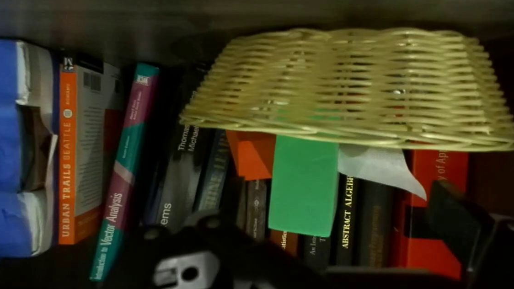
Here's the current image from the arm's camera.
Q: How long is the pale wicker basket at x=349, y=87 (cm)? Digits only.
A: 18.0
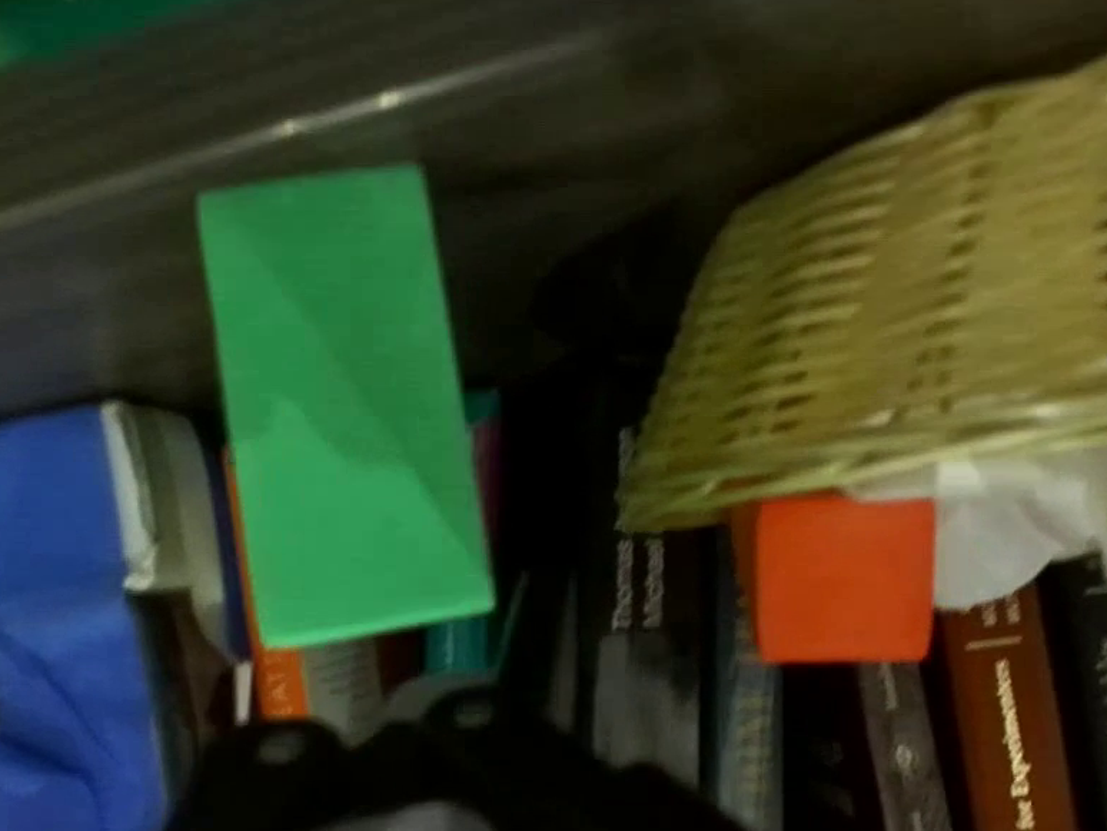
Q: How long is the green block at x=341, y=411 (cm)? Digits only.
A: 7.5
